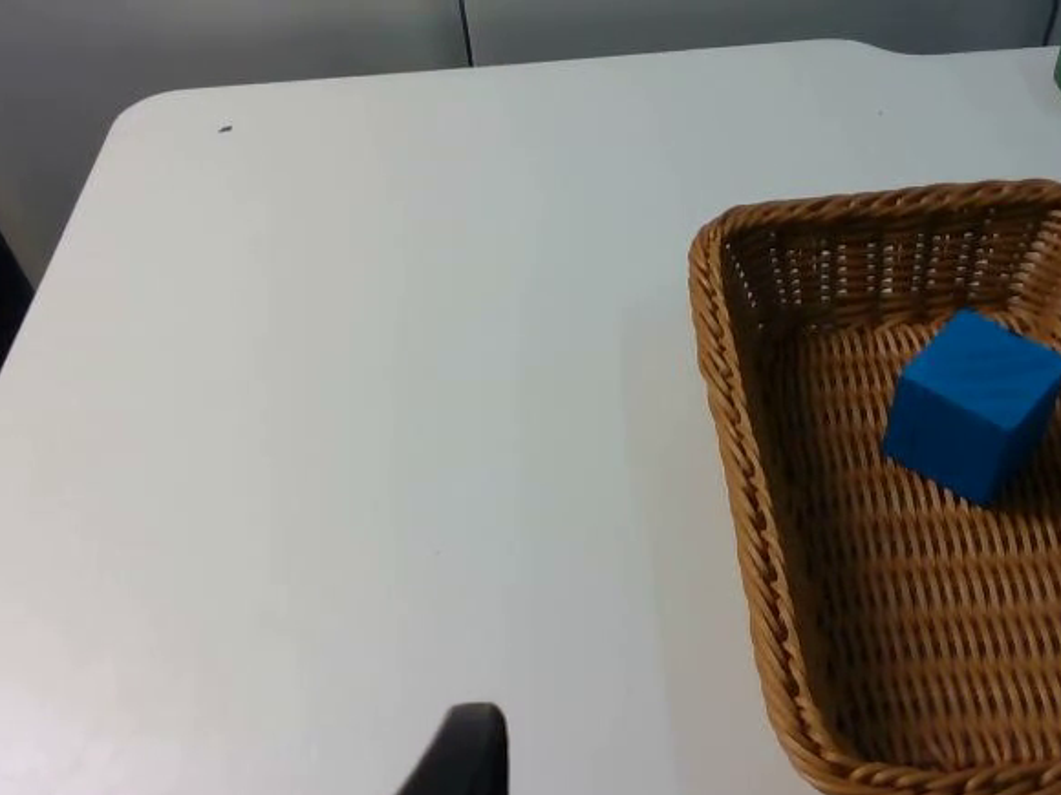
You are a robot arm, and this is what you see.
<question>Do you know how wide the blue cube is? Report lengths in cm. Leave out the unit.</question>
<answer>6.5</answer>
